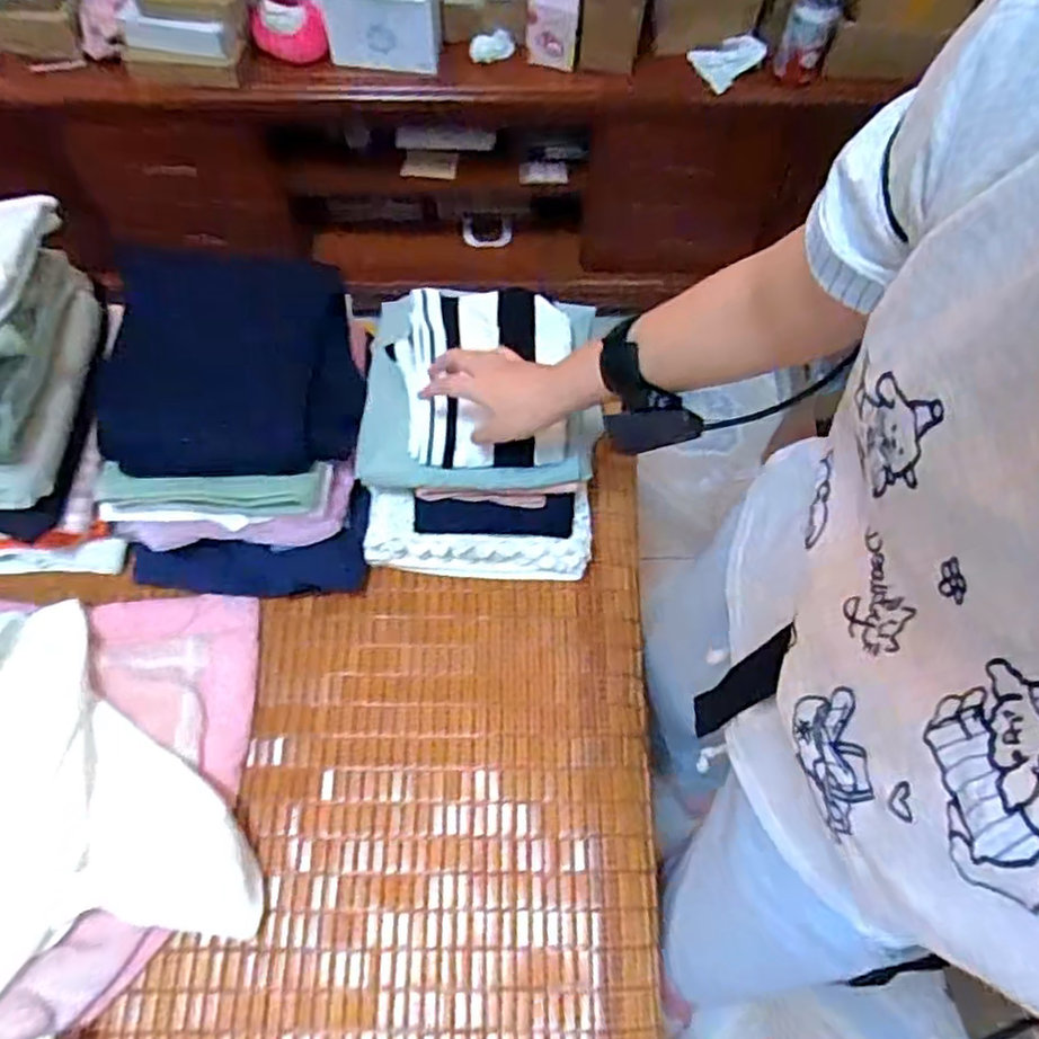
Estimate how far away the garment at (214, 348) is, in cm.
85.5
